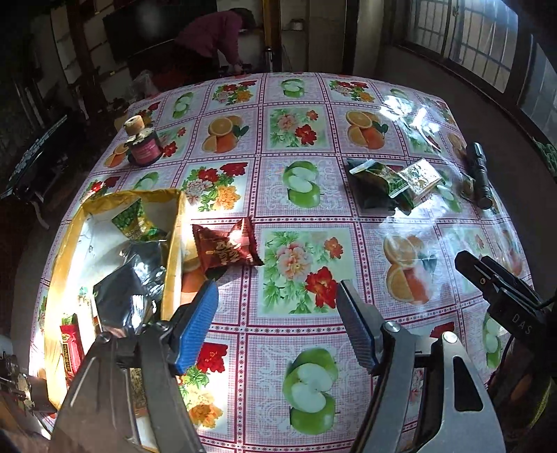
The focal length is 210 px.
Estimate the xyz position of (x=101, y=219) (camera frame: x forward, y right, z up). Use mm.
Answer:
(236, -257, 15)

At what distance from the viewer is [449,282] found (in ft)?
0.614

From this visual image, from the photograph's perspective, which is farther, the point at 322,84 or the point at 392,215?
the point at 322,84

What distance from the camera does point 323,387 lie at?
0.145 m

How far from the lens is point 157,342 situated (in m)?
0.063

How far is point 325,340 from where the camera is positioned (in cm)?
17.0

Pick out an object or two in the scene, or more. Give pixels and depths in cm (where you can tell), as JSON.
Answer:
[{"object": "red packet", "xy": [71, 345]}, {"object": "person", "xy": [212, 35]}, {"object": "green packet", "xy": [134, 220], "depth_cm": 20.6}, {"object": "silver foil pack", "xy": [129, 282], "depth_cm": 15.2}, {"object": "table", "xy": [296, 314], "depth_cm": 18.4}]

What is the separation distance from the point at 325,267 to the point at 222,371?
0.141 metres

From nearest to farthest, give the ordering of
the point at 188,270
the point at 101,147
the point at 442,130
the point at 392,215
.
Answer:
the point at 188,270 → the point at 392,215 → the point at 442,130 → the point at 101,147

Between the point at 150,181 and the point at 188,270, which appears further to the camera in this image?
the point at 150,181

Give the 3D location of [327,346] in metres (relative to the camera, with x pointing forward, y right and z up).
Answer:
(0.166, 0.045, -0.104)

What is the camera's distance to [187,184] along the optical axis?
280 mm

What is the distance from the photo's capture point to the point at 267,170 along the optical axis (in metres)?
0.285

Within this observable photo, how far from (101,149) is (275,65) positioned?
1.660m

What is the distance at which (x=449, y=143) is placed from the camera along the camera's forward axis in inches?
12.06

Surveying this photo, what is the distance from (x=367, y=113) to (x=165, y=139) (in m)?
0.381

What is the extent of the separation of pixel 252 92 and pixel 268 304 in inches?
14.93

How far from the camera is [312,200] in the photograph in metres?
0.253
